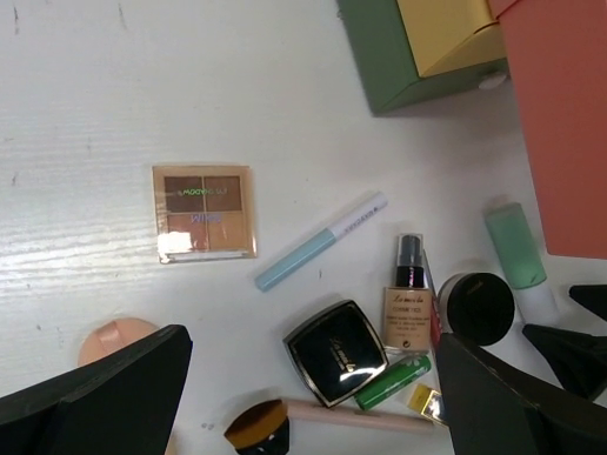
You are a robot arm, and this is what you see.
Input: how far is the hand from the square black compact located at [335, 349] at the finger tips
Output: 202 millimeters
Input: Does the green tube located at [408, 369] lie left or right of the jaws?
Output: Right
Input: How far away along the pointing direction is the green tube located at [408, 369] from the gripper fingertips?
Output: 103 millimeters
